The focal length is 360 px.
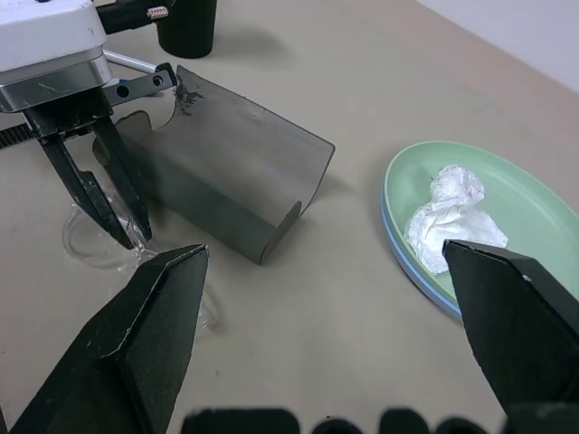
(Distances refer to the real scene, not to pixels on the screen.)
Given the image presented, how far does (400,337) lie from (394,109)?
252mm

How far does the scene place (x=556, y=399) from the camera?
0.06 m

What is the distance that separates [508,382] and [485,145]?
368 millimetres

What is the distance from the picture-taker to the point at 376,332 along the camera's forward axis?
22.7 centimetres

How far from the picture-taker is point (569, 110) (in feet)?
1.57

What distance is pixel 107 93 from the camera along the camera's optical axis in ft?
0.63

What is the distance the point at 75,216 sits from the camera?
0.23 m

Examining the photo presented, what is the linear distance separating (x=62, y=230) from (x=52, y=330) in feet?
0.21

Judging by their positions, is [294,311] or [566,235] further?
[566,235]

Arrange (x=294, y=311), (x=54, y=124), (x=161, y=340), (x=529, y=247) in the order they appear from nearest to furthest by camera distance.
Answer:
(x=161, y=340)
(x=54, y=124)
(x=294, y=311)
(x=529, y=247)

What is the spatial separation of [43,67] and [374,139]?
273 mm

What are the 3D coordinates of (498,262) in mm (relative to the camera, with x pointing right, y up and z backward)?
(47, -10, -78)

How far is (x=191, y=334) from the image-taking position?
91 mm

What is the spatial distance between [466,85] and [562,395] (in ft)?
1.58

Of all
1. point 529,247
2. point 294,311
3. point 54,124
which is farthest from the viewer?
point 529,247

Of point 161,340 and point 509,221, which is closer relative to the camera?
point 161,340

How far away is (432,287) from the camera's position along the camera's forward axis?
0.24 m

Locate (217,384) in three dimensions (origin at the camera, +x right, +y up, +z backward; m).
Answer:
(-0.036, -0.090, -0.191)

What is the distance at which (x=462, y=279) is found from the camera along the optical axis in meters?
0.09

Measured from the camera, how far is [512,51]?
1.861 ft

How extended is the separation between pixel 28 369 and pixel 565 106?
0.65 meters

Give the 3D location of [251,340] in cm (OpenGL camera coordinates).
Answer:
(-2.0, -7.2, -20.8)

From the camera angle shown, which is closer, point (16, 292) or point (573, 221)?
point (16, 292)
